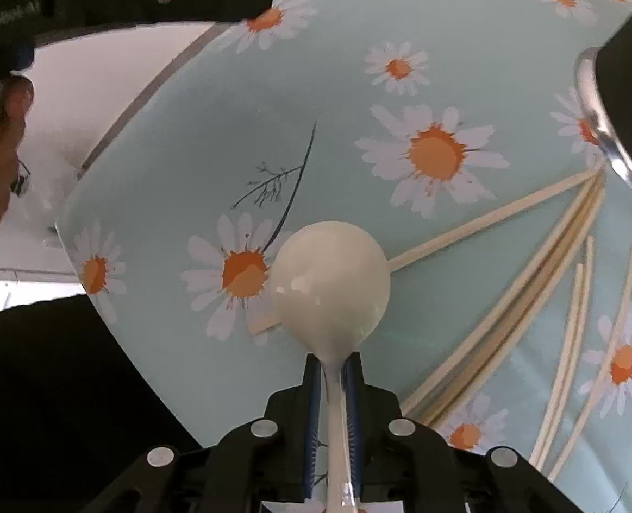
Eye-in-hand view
Camera distance of the spot at pixel column 284, row 457, in mm?
Answer:
Roughly 69 mm
Could you tell me how far apart the spot at pixel column 149, row 130 and the spot at pixel column 501, row 391 really are, in mm?
Answer:
Roughly 232 mm
How far is the spot at pixel column 149, row 130 from me, looking through this camera, in mm?
Answer:
Roughly 168 mm
Can you tell how far the spot at pixel column 227, row 256 is from the camera, in mm?
Answer:
Roughly 152 mm
How far from the camera would you say the spot at pixel column 552, row 175 is, in mm?
Answer:
Roughly 133 mm
please estimate depth for the spot at pixel column 117, row 290
[mm]
Answer:
Roughly 161 mm
camera to the spot at pixel column 501, row 391 distance pls
[mm]
Answer:
Roughly 127 mm
Depth reading at the spot at pixel column 260, row 374, in mm?
Answer:
Roughly 145 mm
